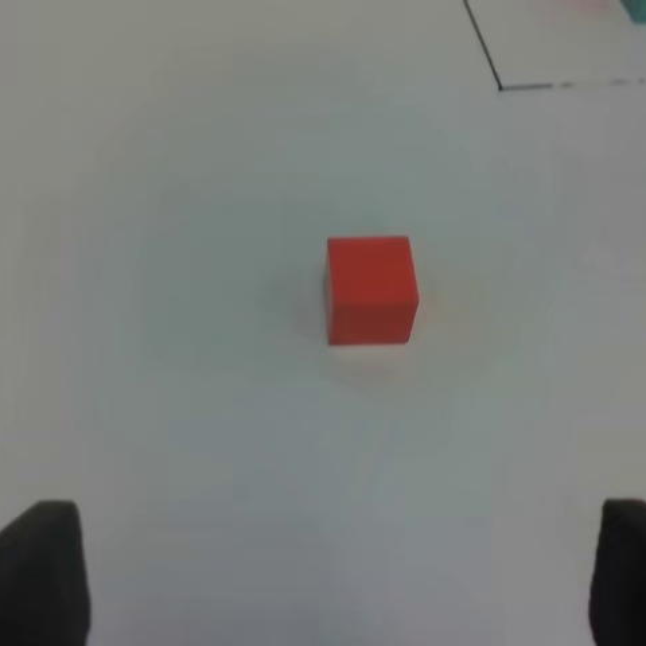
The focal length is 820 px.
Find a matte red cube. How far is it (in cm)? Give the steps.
Location: (372, 291)
Endpoints: (372, 237), (372, 345)
Size in pixels = 345 - 237 = 108 px
Actual size: about 5.3 cm
Distance = focal length * actual size / size in pixels = 820 * 5.3 / 108 = 40.2 cm
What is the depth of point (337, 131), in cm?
48.0
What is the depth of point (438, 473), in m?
0.366
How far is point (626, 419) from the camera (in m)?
0.383
